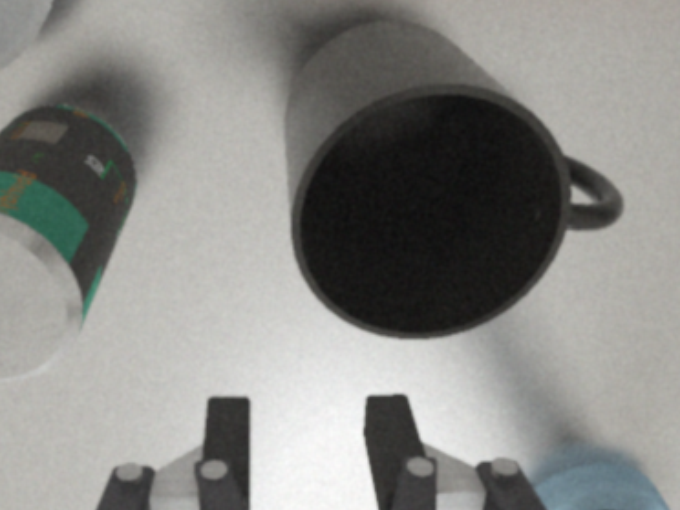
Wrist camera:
Input: depth from camera for the mug at pixel (425, 185)
Give it in m.
Output: 0.338 m
Input: depth from camera for the can at pixel (11, 247)
Give it in m.
Output: 0.206 m
Input: depth from camera for the spot at pixel (618, 276)
Give it in m.
Output: 0.375 m
